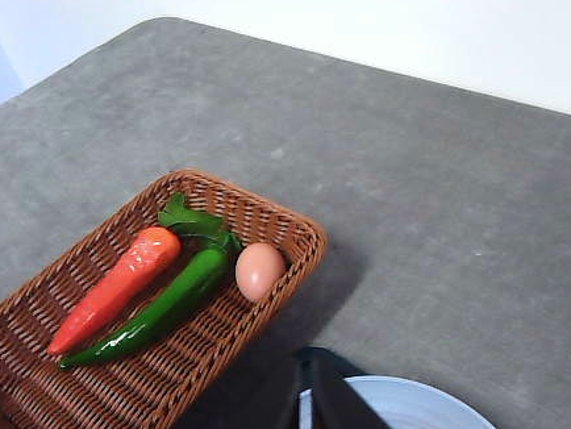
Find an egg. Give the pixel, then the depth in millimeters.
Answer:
(259, 271), 482 millimeters

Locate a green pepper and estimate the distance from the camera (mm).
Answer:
(162, 305), 481 mm

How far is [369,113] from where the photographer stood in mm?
706

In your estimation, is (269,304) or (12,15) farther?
(12,15)

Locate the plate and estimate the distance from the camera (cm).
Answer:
[417, 407], 40.7 cm

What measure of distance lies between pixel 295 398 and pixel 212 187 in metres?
0.461

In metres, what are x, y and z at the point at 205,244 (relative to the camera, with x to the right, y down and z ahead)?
(-0.071, 0.027, 0.530)

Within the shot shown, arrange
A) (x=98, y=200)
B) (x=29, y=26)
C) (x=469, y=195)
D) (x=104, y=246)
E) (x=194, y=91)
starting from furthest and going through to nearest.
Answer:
(x=29, y=26) > (x=194, y=91) > (x=98, y=200) > (x=469, y=195) > (x=104, y=246)

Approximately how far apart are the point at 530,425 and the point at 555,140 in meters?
0.328

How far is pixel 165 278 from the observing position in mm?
537

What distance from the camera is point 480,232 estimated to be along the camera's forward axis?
0.542 m

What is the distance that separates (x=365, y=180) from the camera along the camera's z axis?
619 millimetres

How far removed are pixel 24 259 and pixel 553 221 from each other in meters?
0.516

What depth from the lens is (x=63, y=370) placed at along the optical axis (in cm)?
48.6

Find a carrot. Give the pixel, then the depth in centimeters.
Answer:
(115,291), 50.4 centimeters

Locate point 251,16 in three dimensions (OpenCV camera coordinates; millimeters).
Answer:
(-48, -286, 871)

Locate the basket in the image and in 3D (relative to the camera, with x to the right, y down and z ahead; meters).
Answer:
(4,424), at (-0.212, 0.159, 0.453)

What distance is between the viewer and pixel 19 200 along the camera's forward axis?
686 millimetres

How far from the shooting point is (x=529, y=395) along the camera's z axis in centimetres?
42.0

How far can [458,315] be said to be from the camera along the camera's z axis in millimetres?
480

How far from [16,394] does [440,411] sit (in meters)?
0.331

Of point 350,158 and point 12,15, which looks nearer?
point 350,158
